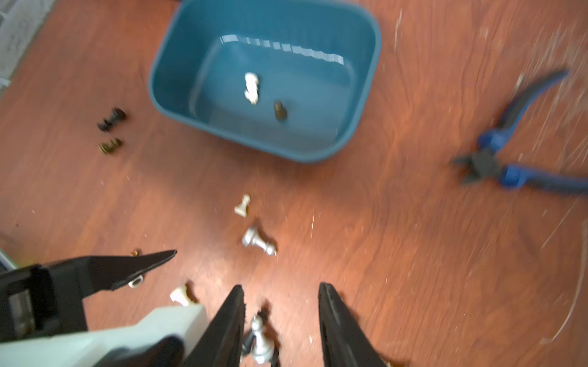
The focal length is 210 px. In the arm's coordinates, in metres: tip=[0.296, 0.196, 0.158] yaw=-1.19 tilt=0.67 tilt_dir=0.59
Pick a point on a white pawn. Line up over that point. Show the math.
White pawn: at (242, 208)
Spot straight below the gripper: (306, 253)
Gap right in the picture ~ -0.080 m
Gap up in the picture ~ 0.048 m
Picture right, in the arm's axes = (cos(yaw), sin(yaw)) = (cos(-1.19), sin(-1.19)) = (0.372, -0.928)
Picture up, in the arm's axes = (-sin(yaw), cos(yaw)) = (0.928, 0.372)
Move = gap right * picture right + gap up * picture up = -0.080 * (0.372, -0.928) + 0.048 * (0.928, 0.372) = (0.015, 0.092) m
New position = tip + move = (0.296, 0.196) + (0.015, 0.092) = (0.311, 0.288) m
Distance to move = sqrt(0.015**2 + 0.092**2) = 0.093 m
Already lined up (within 0.02 m)? 0.093 >= 0.02, so no
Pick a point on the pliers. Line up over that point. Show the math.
Pliers: at (513, 176)
Spot straight below the gripper: (306, 253)
Gap right in the picture ~ 0.199 m
Gap up in the picture ~ 0.074 m
Picture right, in the arm's axes = (cos(yaw), sin(yaw)) = (cos(-1.19), sin(-1.19)) = (0.372, -0.928)
Picture up, in the arm's axes = (-sin(yaw), cos(yaw)) = (0.928, 0.372)
Move = gap right * picture right + gap up * picture up = 0.199 * (0.372, -0.928) + 0.074 * (0.928, 0.372) = (0.143, -0.157) m
New position = tip + move = (0.296, 0.196) + (0.143, -0.157) = (0.439, 0.039) m
Distance to move = sqrt(0.143**2 + (-0.157)**2) = 0.212 m
Already lined up (within 0.02 m)? 0.212 >= 0.02, so no
